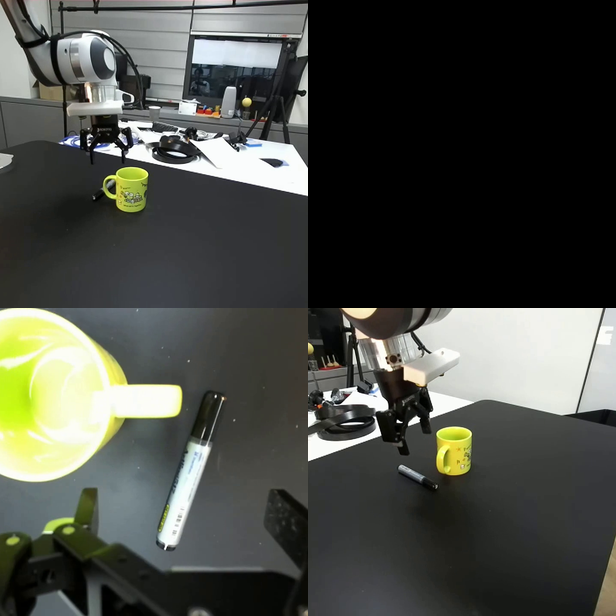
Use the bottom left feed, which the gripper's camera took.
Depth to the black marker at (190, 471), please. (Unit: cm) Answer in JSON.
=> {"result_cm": 24}
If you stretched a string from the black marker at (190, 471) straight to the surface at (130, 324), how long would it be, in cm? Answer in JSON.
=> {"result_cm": 12}
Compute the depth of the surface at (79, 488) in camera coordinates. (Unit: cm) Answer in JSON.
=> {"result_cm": 26}
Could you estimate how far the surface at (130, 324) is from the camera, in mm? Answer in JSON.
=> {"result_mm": 234}
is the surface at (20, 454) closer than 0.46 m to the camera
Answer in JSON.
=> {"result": true}
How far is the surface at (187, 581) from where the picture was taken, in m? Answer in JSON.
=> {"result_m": 0.09}
